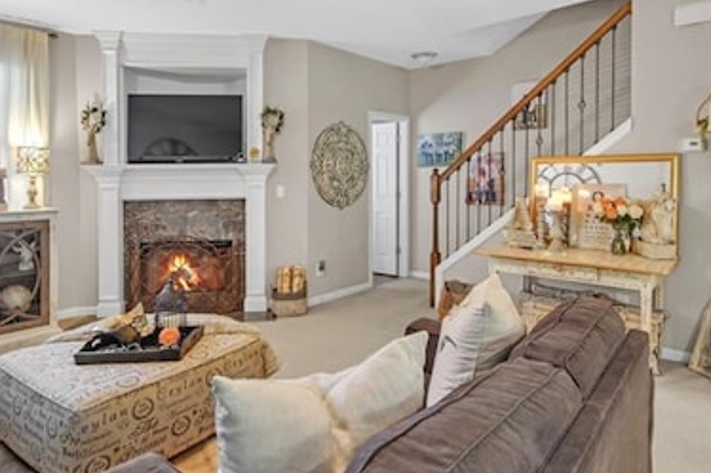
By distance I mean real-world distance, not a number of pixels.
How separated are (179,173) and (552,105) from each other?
3622 millimetres

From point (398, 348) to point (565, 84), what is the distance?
13.2 feet

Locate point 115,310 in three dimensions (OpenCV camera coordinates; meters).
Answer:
(-2.21, 0.65, 4.67)

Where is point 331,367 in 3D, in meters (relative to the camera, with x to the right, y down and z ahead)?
(-0.16, 0.88, 3.49)

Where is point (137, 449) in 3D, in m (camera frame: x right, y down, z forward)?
(-0.92, 0.89, 2.23)

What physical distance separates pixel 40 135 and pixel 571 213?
444 cm

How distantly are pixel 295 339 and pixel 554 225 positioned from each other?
2217mm

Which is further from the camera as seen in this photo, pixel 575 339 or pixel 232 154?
pixel 232 154

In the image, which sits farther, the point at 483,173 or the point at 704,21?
the point at 483,173

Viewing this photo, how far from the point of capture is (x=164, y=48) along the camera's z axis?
4521 millimetres

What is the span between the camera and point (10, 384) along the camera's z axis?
237cm

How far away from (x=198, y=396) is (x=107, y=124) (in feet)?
10.2

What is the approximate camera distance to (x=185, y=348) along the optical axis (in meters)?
2.52

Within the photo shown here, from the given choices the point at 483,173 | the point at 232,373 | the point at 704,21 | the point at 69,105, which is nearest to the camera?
the point at 232,373

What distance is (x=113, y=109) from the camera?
14.7ft

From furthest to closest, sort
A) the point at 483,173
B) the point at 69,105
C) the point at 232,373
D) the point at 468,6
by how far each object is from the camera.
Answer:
the point at 483,173, the point at 69,105, the point at 468,6, the point at 232,373

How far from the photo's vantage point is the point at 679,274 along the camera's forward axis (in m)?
3.39

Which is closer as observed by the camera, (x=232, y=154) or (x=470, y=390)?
(x=470, y=390)

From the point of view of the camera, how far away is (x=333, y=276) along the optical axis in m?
5.33

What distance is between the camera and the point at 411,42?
4823 millimetres

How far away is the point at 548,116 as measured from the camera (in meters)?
4.83

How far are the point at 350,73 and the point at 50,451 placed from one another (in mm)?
4295

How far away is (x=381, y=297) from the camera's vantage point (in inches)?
213
